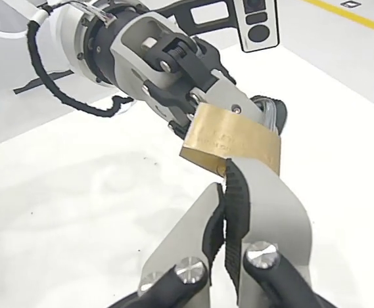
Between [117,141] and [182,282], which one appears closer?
[182,282]

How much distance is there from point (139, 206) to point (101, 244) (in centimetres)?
6.9

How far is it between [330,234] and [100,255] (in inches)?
10.75

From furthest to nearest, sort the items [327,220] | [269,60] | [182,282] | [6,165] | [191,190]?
[269,60] → [6,165] → [191,190] → [327,220] → [182,282]

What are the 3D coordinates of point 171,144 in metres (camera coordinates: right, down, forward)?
(-0.019, -0.014, 0.504)

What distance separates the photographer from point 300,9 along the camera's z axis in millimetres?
2646

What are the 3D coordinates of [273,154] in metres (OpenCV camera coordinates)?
(0.049, 0.000, 0.170)

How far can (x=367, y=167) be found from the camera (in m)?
0.395

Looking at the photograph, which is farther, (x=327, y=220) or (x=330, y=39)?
(x=330, y=39)

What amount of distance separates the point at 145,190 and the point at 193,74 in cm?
28.6

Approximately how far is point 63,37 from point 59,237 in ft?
0.874

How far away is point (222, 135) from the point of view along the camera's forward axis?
164 millimetres

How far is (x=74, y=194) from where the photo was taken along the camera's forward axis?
470mm

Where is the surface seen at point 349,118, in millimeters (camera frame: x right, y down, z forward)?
(252, -55, 467)

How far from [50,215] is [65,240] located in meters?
0.059

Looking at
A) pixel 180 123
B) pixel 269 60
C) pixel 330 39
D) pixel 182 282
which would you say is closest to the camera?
pixel 182 282

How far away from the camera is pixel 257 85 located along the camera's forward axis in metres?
0.576

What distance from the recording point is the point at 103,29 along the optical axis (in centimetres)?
23.7

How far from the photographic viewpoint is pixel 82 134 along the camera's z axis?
0.576 m

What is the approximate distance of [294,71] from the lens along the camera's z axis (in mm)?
584

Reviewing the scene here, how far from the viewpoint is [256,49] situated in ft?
0.914

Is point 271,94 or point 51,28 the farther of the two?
point 271,94

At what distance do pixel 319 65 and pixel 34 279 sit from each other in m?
2.048
